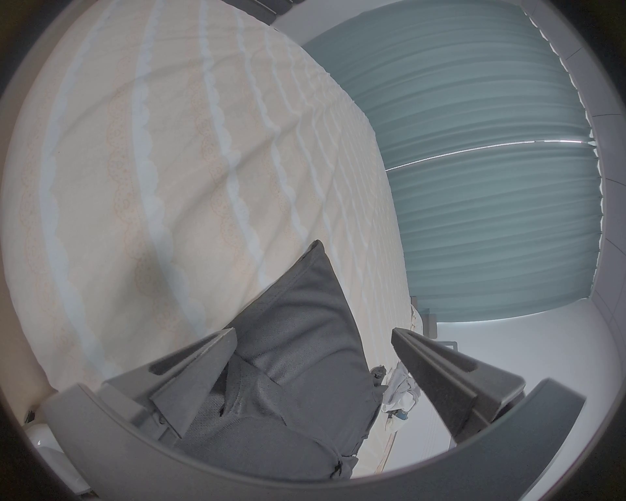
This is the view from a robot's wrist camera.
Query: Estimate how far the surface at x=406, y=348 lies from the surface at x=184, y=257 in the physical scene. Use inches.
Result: 6.1 in
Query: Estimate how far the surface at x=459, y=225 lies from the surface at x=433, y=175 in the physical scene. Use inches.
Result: 18.8 in
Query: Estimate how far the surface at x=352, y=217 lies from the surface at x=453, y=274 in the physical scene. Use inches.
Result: 64.7 in
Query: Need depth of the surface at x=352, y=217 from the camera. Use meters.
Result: 0.380 m
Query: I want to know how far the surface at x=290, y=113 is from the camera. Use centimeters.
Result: 23.0 cm
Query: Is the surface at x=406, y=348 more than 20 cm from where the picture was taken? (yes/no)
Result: No
